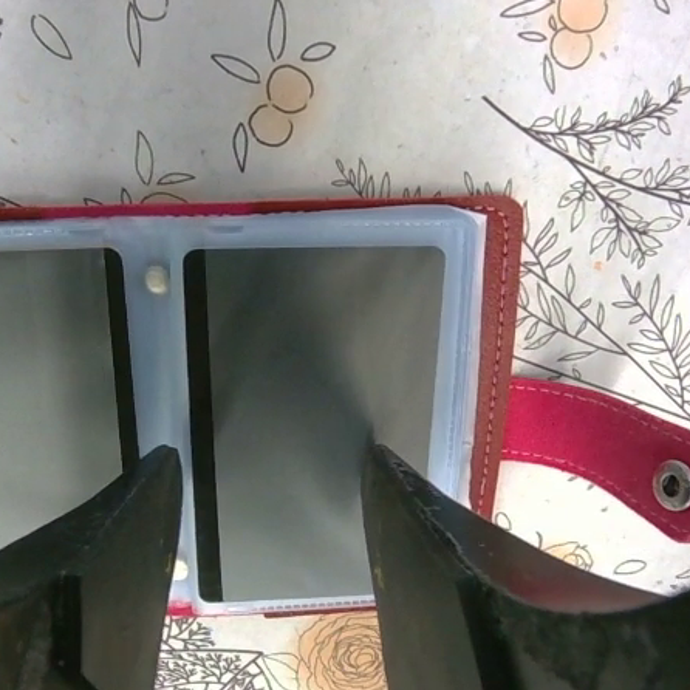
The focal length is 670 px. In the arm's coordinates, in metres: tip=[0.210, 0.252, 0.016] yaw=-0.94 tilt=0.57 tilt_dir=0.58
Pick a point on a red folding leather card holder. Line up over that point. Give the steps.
Red folding leather card holder: at (560, 426)
Where the gripper would land: (270, 457)
Gap right in the image: about 0.067 m
Gap up in the image: about 0.004 m
Image right, in the arm's axes = (cos(yaw), sin(yaw)) = (cos(-0.94), sin(-0.94)) = (0.590, -0.808)
Image up, in the arm's axes = (-sin(yaw), cos(yaw)) = (0.808, 0.590)
Move = gap right * image right + gap up * image up = 0.067 * (0.590, -0.808) + 0.004 * (0.808, 0.590) = (0.043, -0.052) m
Goal = tip + move = (0.210, 0.252) + (0.043, -0.052) = (0.253, 0.200) m
Distance to move = sqrt(0.043^2 + (-0.052)^2) = 0.067 m
Lined up before the move (within 0.02 m)? 0.067 >= 0.02, so no
